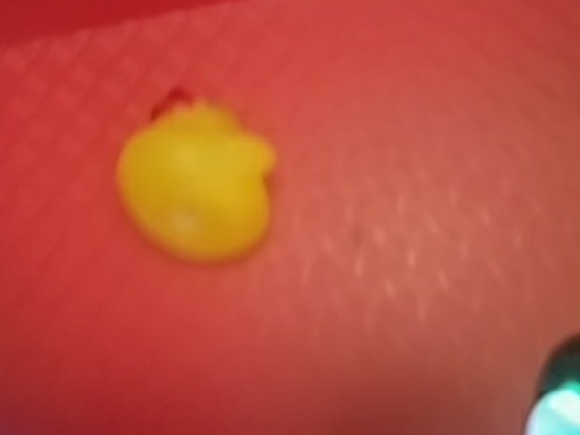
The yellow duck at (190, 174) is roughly three centimetres across.
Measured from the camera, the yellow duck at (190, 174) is fifteen centimetres away.
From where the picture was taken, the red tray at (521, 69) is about sixteen centimetres away.
